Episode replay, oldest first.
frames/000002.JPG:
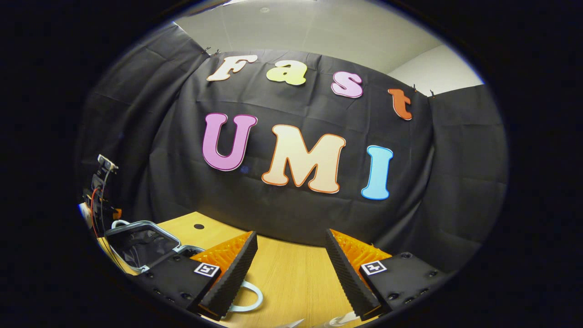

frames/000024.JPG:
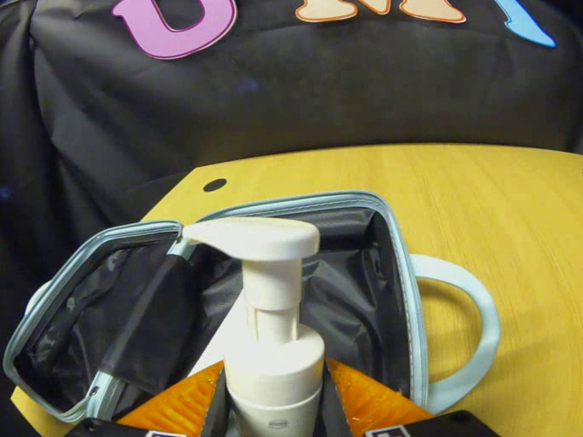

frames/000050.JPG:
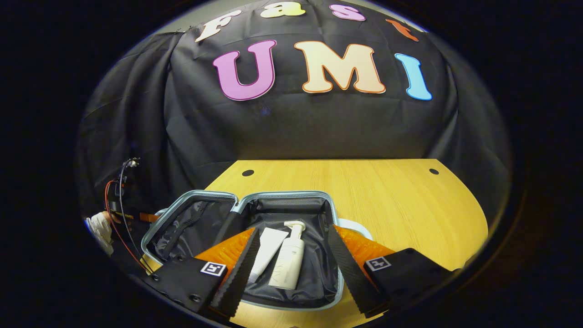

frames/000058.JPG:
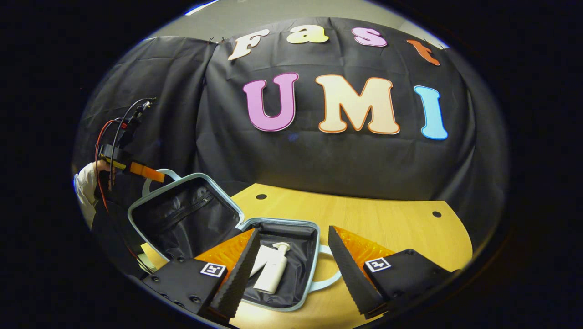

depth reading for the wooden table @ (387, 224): 45.9 cm.
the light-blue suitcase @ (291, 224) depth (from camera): 41.9 cm.
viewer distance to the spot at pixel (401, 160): 56.0 cm.
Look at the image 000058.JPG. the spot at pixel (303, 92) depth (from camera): 61.5 cm.
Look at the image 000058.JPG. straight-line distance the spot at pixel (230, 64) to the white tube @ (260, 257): 117.0 cm.
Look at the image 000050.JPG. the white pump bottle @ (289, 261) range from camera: 22.3 cm.
